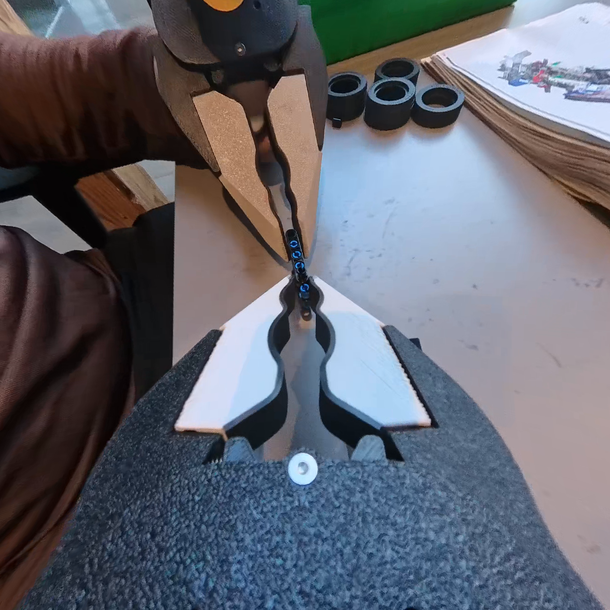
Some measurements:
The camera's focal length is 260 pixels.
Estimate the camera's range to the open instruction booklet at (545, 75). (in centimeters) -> roughly 22.4 cm
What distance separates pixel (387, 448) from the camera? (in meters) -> roughly 0.062 m
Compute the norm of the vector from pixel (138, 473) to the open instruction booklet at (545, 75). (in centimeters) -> roughly 38.1 cm
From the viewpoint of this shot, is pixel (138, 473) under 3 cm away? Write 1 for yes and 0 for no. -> 0
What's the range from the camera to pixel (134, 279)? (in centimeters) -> roughly 31.9 cm
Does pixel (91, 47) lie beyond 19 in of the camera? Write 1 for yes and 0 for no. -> 0
